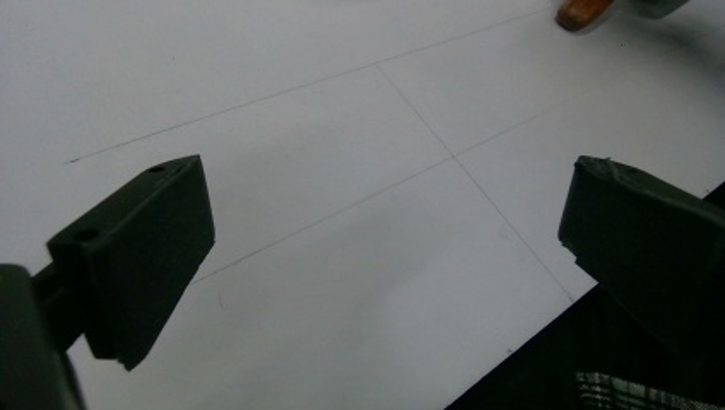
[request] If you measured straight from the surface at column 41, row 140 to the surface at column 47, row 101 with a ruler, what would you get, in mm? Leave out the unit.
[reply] 28
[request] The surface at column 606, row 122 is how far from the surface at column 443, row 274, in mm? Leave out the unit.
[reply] 190
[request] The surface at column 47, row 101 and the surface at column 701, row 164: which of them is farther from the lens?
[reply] surface at column 701, row 164
